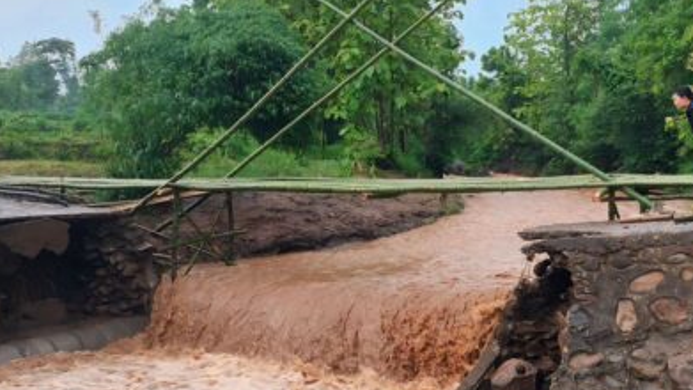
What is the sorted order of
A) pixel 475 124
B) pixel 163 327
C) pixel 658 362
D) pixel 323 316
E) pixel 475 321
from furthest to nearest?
pixel 475 124 → pixel 163 327 → pixel 323 316 → pixel 475 321 → pixel 658 362

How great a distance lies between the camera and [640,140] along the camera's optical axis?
23386 millimetres

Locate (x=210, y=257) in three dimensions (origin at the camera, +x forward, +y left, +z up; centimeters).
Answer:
(1407, 225, -105)

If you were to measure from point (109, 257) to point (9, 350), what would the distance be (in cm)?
246

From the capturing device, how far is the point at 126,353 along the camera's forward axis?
12166 mm

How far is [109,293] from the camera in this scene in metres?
13.7

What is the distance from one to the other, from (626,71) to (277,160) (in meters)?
11.6

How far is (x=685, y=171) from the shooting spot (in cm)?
2024

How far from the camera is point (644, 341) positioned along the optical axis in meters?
4.74

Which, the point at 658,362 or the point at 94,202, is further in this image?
the point at 94,202

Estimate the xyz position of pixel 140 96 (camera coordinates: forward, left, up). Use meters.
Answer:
(16.77, 4.01, 1.93)

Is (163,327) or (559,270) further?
(163,327)

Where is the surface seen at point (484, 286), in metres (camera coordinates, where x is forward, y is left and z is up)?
(10.24, -1.73, -1.14)

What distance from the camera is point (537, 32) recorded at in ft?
115

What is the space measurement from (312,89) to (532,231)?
11.9 meters

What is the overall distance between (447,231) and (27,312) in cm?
753

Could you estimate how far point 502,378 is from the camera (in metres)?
5.79

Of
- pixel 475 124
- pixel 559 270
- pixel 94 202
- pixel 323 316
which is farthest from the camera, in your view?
pixel 475 124

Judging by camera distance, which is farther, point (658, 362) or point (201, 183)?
point (201, 183)

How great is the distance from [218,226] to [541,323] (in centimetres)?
941

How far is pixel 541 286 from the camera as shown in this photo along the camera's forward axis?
601cm

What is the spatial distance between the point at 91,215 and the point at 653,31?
1344 centimetres

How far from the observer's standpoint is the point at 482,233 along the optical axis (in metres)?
15.7
